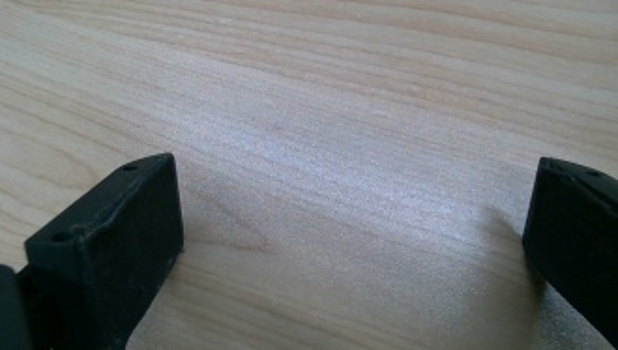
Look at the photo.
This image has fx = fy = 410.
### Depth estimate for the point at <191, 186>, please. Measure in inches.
4.2 inches

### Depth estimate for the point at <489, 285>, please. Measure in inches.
3.7 inches

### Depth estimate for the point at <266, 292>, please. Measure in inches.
3.8 inches

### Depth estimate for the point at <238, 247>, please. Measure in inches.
4.0 inches

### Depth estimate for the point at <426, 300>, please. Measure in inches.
3.7 inches

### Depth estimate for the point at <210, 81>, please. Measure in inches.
4.8 inches

